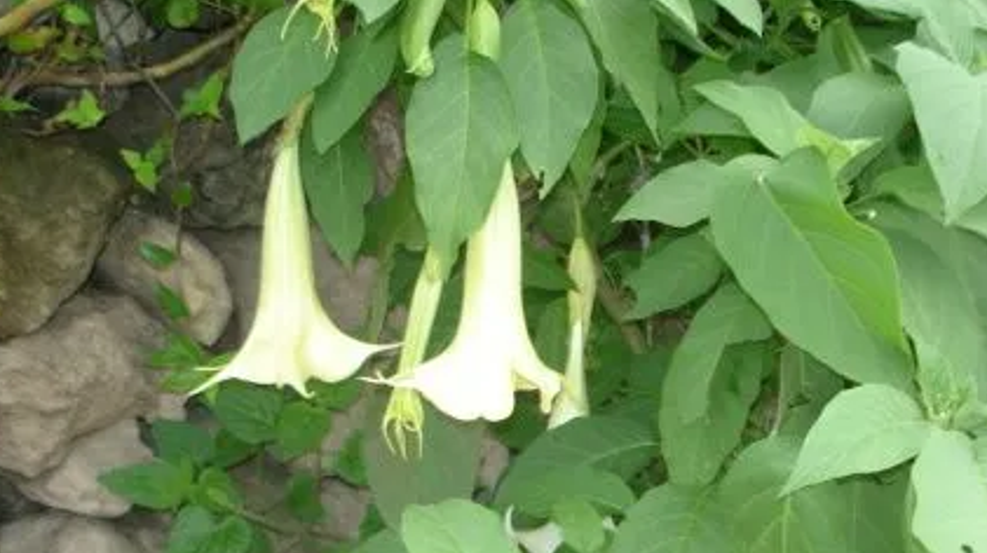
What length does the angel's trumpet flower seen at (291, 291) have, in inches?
8.7

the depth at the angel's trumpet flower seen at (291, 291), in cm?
182.0

